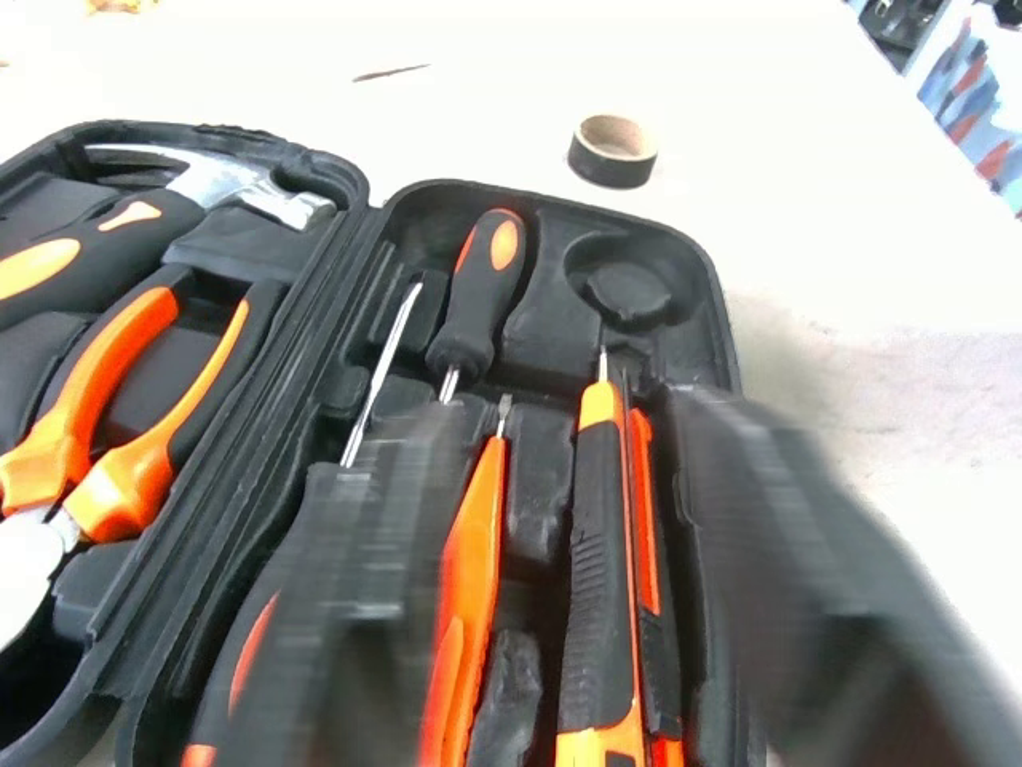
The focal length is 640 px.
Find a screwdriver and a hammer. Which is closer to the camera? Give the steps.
Screwdriver: at (491, 259), depth: about 24.3 cm
Hammer: at (87, 262), depth: about 21.2 cm
Comparison: 21.2 < 24.3
Closer to the camera: hammer
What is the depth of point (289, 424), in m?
0.184
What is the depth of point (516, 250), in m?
0.251
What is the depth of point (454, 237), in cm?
26.5
